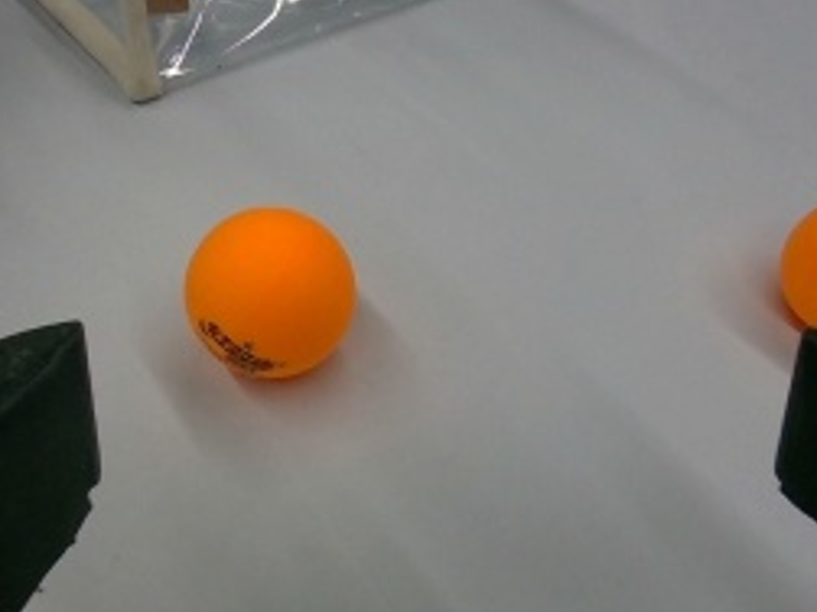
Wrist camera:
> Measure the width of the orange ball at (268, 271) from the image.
It's about 3.8cm across.
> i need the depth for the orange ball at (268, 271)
It's about 15.2cm away.
